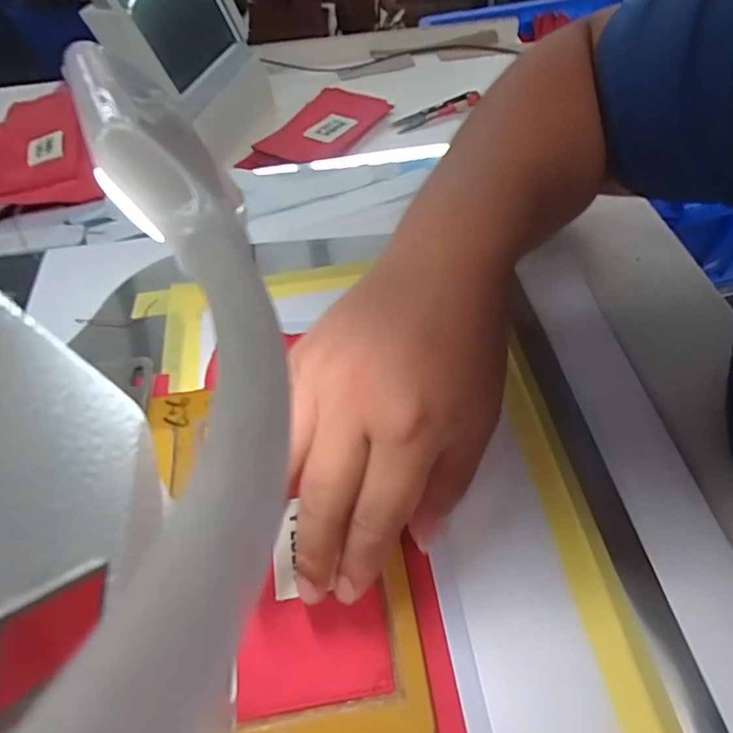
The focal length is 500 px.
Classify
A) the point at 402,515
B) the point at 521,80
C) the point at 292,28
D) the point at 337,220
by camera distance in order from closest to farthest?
1. the point at 402,515
2. the point at 521,80
3. the point at 337,220
4. the point at 292,28

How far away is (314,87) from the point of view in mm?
626

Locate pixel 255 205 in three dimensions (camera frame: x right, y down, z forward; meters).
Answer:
(-0.094, -0.136, 0.428)

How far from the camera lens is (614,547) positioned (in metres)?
0.27

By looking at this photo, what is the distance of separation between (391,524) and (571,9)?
38.56 inches

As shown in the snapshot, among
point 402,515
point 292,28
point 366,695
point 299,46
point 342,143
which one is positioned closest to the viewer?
point 402,515

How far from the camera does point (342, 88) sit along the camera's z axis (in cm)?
59.2

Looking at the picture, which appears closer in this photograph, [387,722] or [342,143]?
[387,722]

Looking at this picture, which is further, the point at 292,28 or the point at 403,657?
the point at 292,28

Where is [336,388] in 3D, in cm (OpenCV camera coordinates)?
(-1.2, 0.9, 19.8)

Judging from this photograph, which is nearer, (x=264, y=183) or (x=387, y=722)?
(x=387, y=722)

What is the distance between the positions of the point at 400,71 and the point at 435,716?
64.9 centimetres

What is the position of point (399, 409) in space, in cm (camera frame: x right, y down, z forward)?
(1.3, 1.6, 19.0)

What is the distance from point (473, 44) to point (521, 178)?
1.522ft

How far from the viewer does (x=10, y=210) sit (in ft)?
1.42

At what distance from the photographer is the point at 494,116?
0.31 metres

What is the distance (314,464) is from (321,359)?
0.144ft

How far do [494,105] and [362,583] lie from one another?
28.8 centimetres

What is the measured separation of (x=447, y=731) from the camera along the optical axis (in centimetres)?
21.2

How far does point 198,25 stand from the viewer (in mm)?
502

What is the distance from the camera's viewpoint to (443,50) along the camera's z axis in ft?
2.11

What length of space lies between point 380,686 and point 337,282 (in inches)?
10.35

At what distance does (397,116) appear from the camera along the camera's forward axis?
21.66 inches
